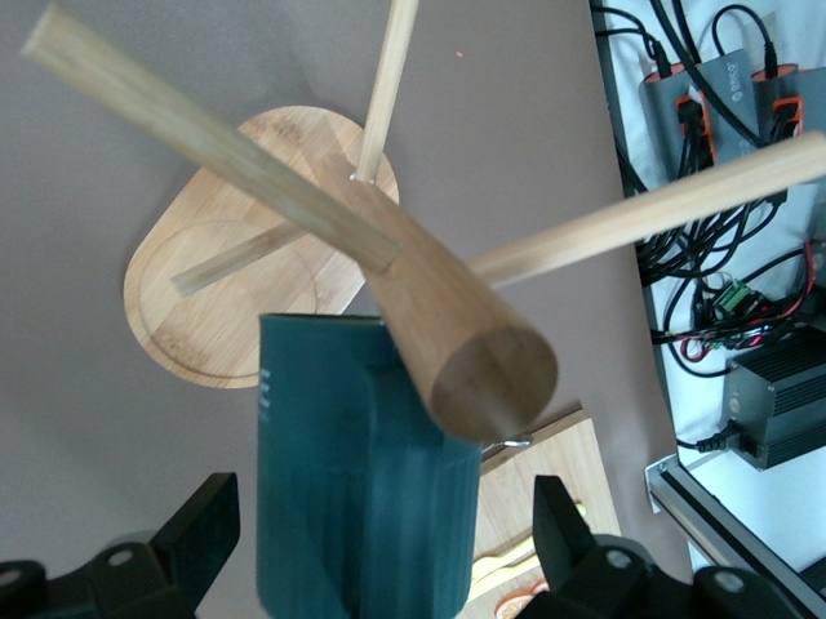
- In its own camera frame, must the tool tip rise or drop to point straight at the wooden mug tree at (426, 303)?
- up
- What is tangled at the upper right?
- It is a bundle of black cables.
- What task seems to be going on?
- Handling a mug at a mug tree
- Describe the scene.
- A wooden stand with several pegs rises from a rounded base on a grey tabletop, with a teal ribbed mug in front of it between two black gripper fingers. A light wooden board with yellowish utensils on it lies partly hidden behind the mug. Beyond the table's edge on the right are power adapters, tangled black cables and a metal rail on a white surface.
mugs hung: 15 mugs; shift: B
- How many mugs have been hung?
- 15 mugs have been hung.
